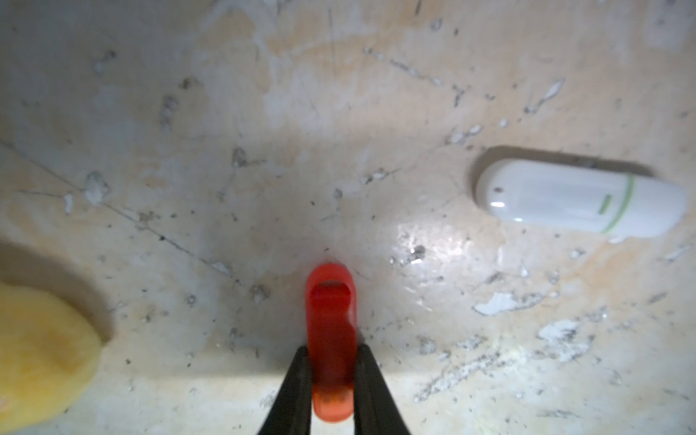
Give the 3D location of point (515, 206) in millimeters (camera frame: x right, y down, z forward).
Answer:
(46, -3, 65)

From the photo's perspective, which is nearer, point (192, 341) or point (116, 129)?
point (116, 129)

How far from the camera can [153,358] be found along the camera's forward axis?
89 millimetres

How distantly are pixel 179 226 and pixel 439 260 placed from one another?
0.258 feet

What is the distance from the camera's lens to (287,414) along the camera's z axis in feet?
0.197

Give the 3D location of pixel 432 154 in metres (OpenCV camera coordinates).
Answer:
(0.024, -0.016, 0.064)

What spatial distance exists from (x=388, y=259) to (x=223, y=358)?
69mm

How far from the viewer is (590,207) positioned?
2.46 inches

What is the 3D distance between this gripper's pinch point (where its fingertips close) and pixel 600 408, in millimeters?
105

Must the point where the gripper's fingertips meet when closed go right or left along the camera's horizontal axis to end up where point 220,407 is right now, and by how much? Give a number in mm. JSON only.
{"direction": "left", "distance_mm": 49}

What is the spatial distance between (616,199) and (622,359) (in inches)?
2.60

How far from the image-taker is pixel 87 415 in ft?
0.327

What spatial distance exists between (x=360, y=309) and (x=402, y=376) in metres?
0.034

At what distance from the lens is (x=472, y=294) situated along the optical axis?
0.079m

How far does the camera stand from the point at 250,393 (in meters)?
0.094

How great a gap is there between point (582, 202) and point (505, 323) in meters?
0.043

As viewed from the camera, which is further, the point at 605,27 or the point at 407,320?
the point at 407,320

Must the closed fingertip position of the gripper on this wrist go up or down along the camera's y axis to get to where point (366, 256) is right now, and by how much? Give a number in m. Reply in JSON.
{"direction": "up", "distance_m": 0.039}

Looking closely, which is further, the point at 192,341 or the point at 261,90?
the point at 192,341

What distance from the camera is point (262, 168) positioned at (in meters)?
0.066

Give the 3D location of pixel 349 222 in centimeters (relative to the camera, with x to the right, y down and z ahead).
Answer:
(0.2, 0.1, 7.1)

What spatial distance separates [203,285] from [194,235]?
16 millimetres

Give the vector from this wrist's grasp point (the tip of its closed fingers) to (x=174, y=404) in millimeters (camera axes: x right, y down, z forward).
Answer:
(-67, 20, 2)

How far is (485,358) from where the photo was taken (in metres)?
0.088

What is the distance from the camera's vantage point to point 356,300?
7.5 cm
